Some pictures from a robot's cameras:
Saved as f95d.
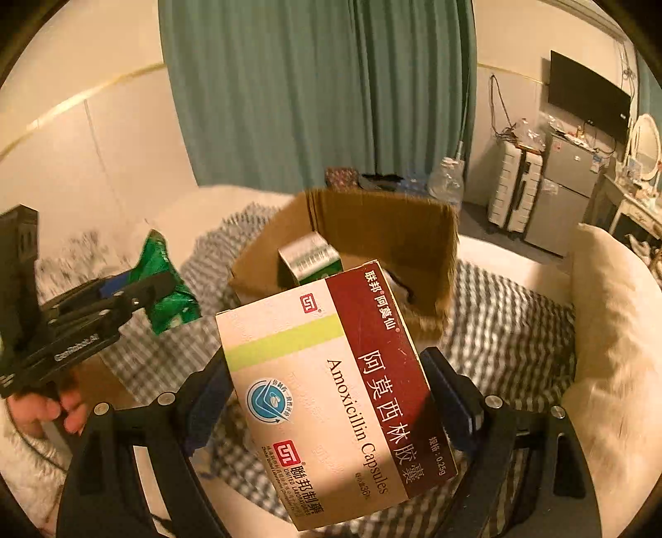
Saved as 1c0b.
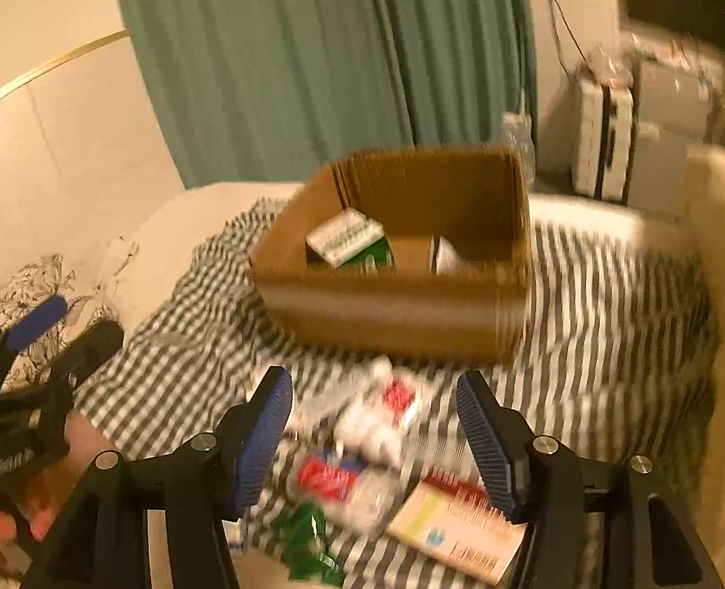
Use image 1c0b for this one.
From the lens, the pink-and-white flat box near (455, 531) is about 217 mm away.
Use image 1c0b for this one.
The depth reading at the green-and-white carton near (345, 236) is 416 mm.
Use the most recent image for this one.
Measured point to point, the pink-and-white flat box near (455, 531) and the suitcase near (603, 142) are 1688 mm apart.
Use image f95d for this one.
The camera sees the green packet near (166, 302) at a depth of 161 mm.
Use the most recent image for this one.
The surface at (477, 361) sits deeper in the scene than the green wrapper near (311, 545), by 105 mm.
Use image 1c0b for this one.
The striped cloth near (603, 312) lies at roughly 343 mm from the camera.
